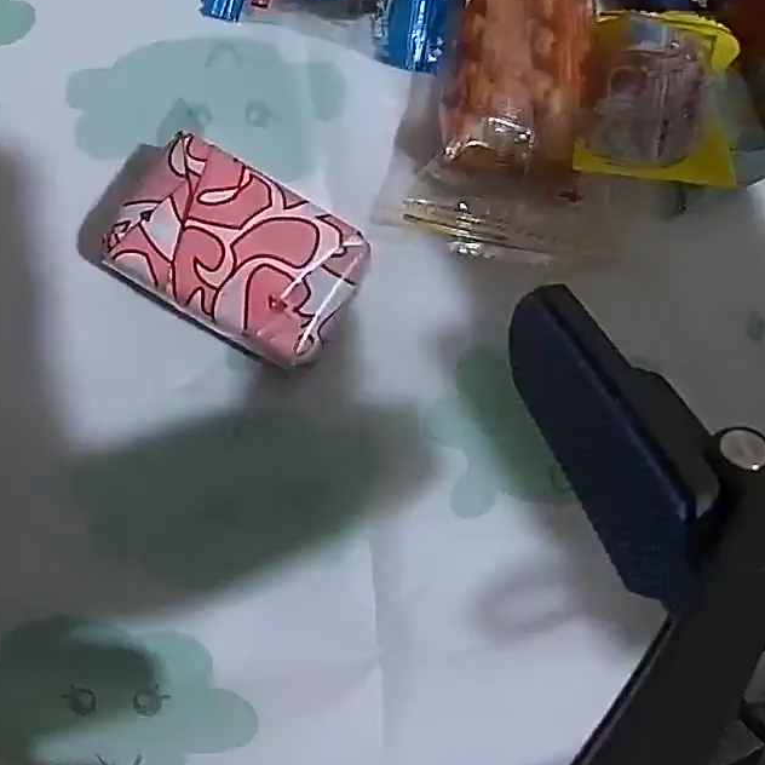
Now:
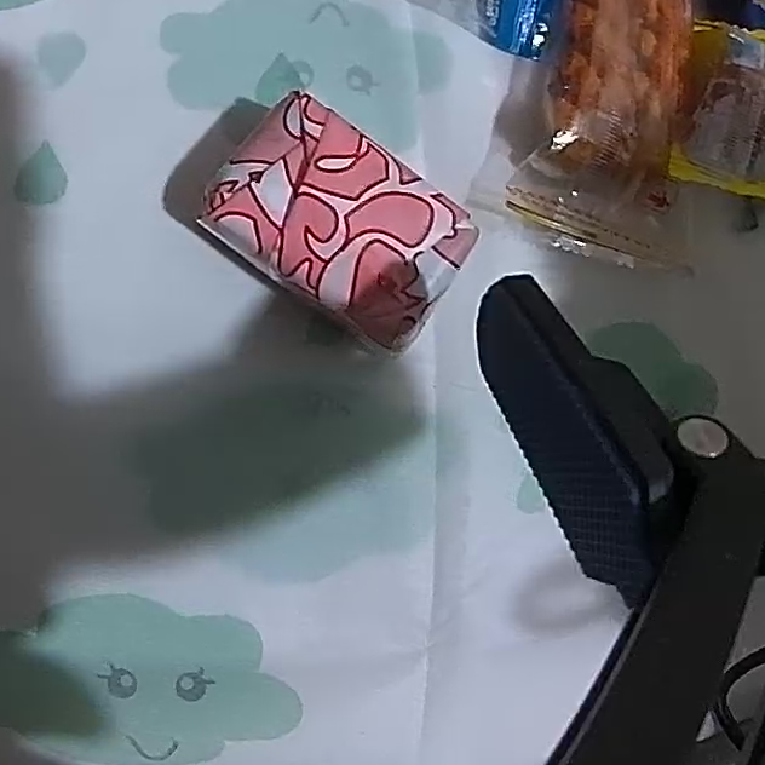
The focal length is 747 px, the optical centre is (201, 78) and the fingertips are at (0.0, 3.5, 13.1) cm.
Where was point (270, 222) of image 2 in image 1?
[162, 256]
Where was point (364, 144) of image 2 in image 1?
[247, 175]
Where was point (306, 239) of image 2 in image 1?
[196, 269]
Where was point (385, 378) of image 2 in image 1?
[297, 396]
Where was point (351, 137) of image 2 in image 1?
[233, 169]
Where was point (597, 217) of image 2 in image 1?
[505, 220]
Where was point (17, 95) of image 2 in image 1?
out of view
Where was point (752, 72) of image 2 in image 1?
[654, 55]
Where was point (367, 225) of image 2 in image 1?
[253, 251]
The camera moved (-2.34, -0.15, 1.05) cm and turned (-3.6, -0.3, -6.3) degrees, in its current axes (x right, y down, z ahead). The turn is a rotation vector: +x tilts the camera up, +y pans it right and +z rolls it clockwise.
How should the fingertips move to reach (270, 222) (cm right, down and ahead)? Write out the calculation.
Match in image 1: (162, 256)
Lens distortion: small
Corrected for the turn = (162, 256) rotated by (3.6, 0.3, 6.3) degrees = (150, 202)
Shift in x = 150 - 270 = -120 px
Pixels from centre = 150 - 201 = -51 px
Depth = (focal length * move right - pixels from centre * move ahead) / shift = (747 * (-2.34) - (-51) * 1.05) / (-120) = (-1747.98 - (-53.55)) / (-120) = -1694.43 / (-120) = 14.1 cm
Right of the camera = (x - centre x) * depth / focal length = (270 - 201) * 14.1 / 747 = 1.3 cm
Down from the camera = (y - centre y) * depth / focal length = (222 - 78) * 14.1 / 747 = 2.7 cm
Offset = (right, down, depth) - fingertips = (1.3, 2.7, 14.1) - (0.0, 3.5, 13.1) = (1.3, -0.8, 1.0) cm
Between the fingers? maybe
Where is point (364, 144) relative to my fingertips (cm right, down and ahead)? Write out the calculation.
Match in image 1: (247, 175)
Lens distortion: small
Corrected for the turn = (247, 175) rotated by (3.6, 0.3, 6.3) degrees = (242, 132)
Shift in x = 242 - 364 = -122 px
Pixels from centre = 242 - 201 = 41 px
Depth = (focal length * move right - pixels from centre * move ahead) / shift = (747 * (-2.34) - 41 * 1.05) / (-122) = (-1747.98 - 43.05) / (-122) = -1791.03 / (-122) = 14.7 cm
Right of the camera = (x - centre x) * depth / focal length = (364 - 201) * 14.7 / 747 = 3.2 cm
Down from the camera = (y - centre y) * depth / focal length = (144 - 78) * 14.7 / 747 = 1.3 cm
Offset = (right, down, depth) - fingertips = (3.2, 1.3, 14.7) - (0.0, 3.5, 13.1) = (3.2, -2.2, 1.6) cm
Between the fingers? no
